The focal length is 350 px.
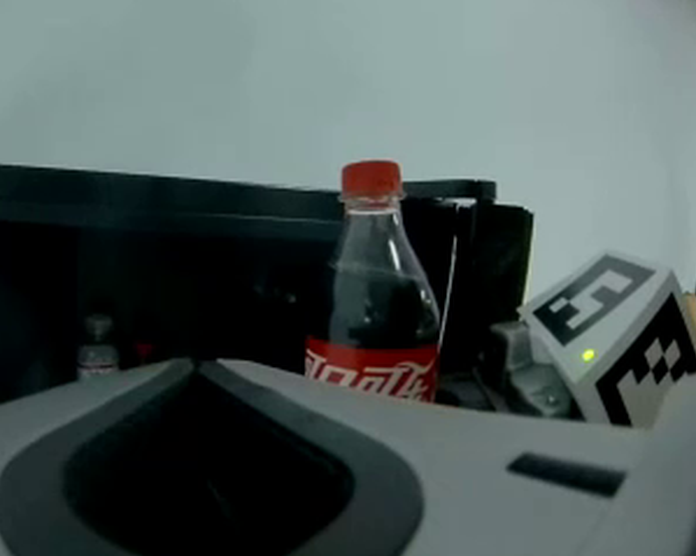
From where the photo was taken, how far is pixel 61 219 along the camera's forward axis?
0.145 metres

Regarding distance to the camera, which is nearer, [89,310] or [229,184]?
[229,184]

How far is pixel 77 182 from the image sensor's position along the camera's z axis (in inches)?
5.72

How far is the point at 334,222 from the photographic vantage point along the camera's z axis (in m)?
0.235

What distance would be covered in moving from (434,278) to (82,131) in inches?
17.98

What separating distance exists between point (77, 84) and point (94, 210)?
0.362m

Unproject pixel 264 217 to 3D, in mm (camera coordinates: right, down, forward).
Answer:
(-49, -36, 208)

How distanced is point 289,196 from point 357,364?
10.8 centimetres

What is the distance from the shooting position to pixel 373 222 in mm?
171

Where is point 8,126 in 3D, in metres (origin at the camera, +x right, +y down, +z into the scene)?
(-0.449, -0.195, 0.293)

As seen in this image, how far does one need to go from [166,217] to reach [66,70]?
0.395 metres

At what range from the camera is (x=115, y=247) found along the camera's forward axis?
39.4 cm

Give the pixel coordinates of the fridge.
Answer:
(45, 278)

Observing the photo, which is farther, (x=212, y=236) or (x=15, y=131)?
(x=15, y=131)

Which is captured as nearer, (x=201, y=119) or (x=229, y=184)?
(x=229, y=184)

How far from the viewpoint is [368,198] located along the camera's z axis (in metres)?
0.170

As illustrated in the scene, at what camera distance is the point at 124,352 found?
1.404 ft

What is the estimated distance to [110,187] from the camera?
0.511 ft

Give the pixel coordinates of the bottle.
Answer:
(378, 301)
